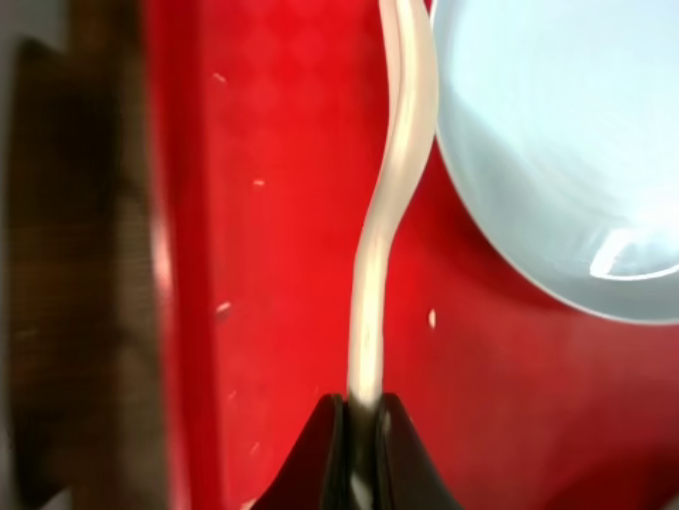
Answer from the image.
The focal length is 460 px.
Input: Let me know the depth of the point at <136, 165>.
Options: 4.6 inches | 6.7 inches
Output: 6.7 inches
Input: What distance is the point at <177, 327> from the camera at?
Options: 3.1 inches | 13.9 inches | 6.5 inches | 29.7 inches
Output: 6.5 inches
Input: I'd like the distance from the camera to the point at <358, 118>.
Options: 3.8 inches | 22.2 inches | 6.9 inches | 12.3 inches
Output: 6.9 inches
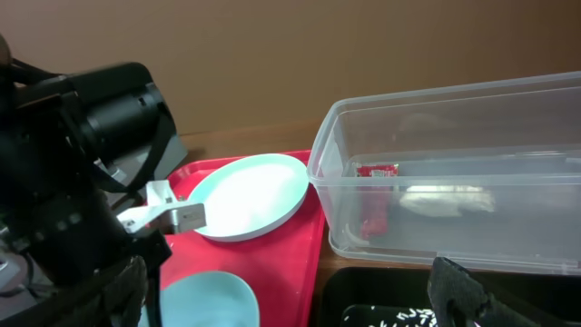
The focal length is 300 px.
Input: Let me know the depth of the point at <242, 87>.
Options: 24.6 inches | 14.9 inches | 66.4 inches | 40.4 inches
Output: 24.6 inches
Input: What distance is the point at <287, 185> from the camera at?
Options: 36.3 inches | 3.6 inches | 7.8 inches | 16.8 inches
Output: 16.8 inches
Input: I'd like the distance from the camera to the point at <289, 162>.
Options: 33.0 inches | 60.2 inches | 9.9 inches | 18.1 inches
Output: 18.1 inches
